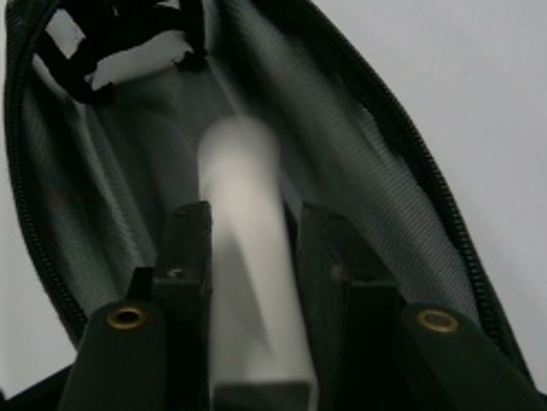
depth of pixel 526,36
About 21.6 centimetres.
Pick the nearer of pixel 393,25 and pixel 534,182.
Pixel 534,182.
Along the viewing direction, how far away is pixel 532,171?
Approximately 19.0 centimetres.
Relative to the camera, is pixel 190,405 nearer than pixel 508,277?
yes
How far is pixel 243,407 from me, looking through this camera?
It's about 7.9 centimetres away.
